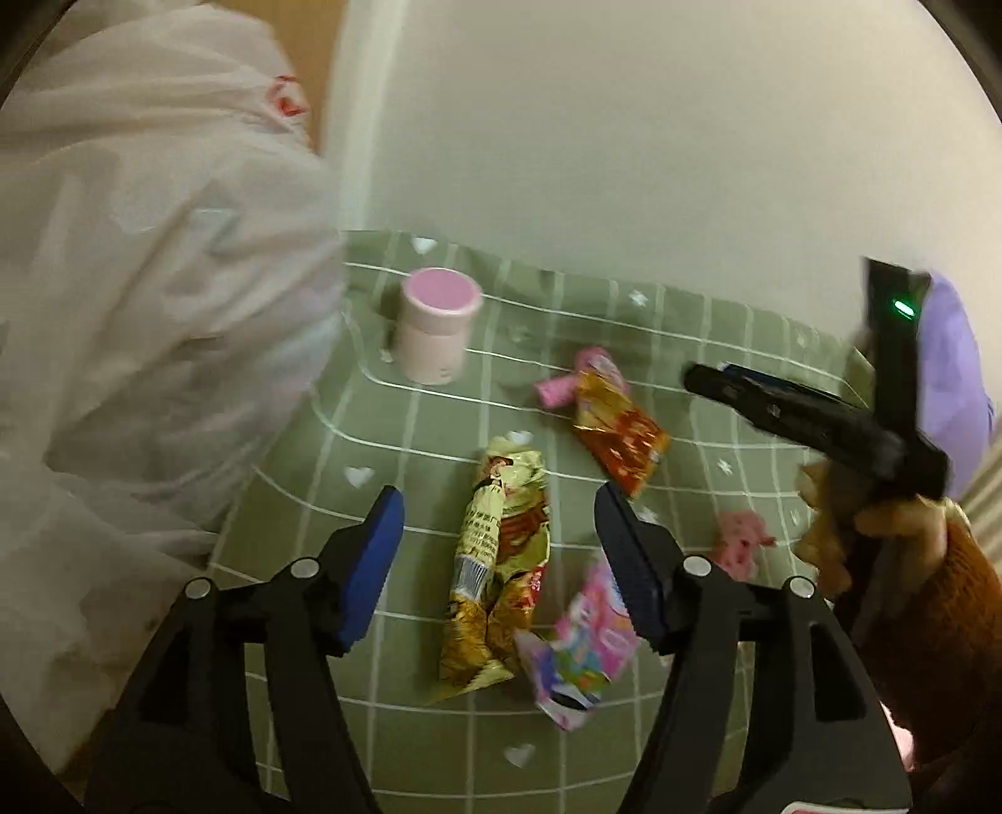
Question: Horizontally in the photo, is the path from the small pink crumpled scrap to the long yellow-green snack wrapper located at x=501, y=564 to the right or to the left?
Answer: left

Question: To drag the long yellow-green snack wrapper located at x=501, y=564 across to the pink wrapper located at x=564, y=382, does it go up or down in the image?
Answer: up

Question: If the pink round lidded container located at x=439, y=326 stays put, which way does the orange wrapper located at x=617, y=432 go to reach it, right or left?
Answer: left

Question: I'm curious, is the pink round lidded container located at x=439, y=326 narrower than 30 mm? Return a boolean.
Answer: false

Question: Which way, up or down in the image, would the small pink crumpled scrap have to slide to end up at the pink wrapper located at x=564, y=382?
Answer: up

